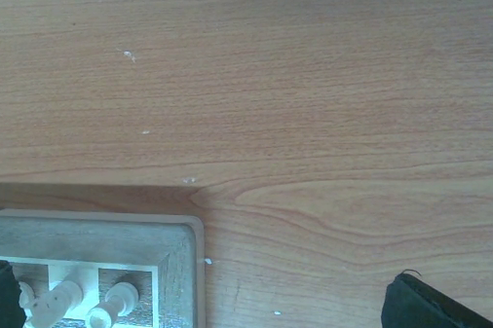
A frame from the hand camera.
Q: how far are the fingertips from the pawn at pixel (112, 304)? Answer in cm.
approx. 10.7 centimetres
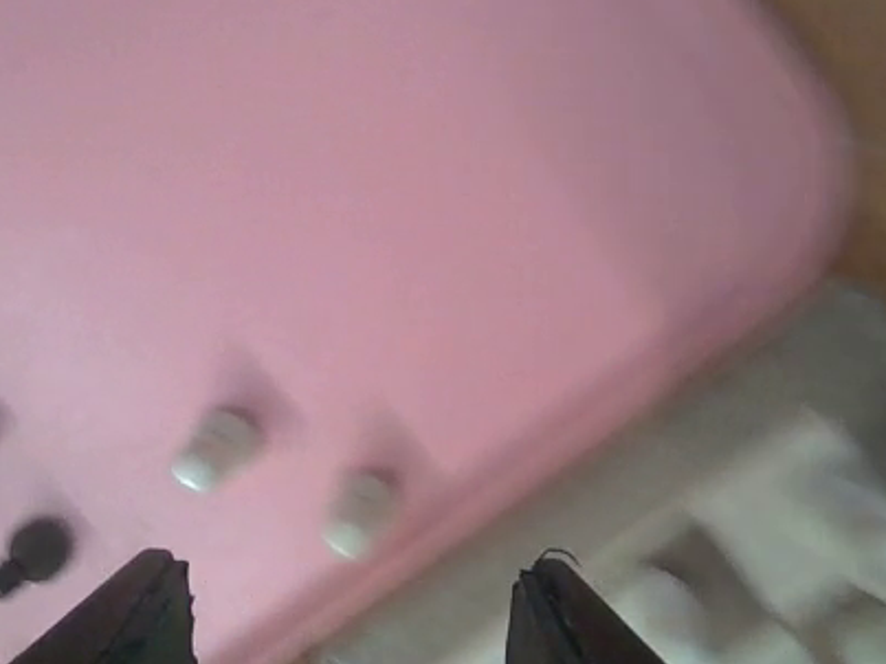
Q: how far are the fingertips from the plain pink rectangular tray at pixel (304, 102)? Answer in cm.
approx. 13.3 centimetres
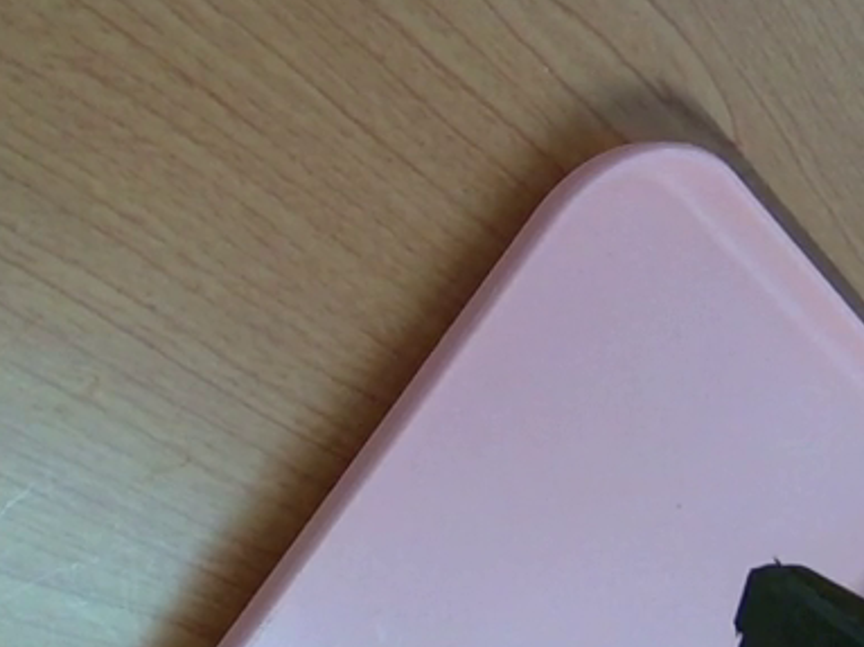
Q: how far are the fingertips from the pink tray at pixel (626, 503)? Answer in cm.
approx. 16.6 centimetres
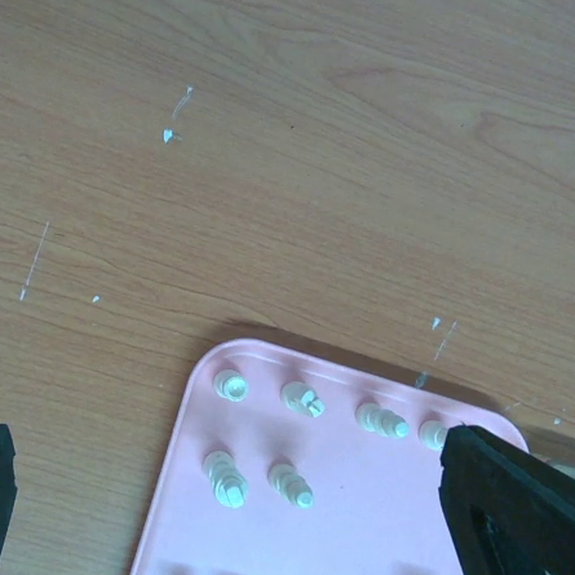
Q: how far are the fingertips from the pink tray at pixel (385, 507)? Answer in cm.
approx. 25.0 centimetres
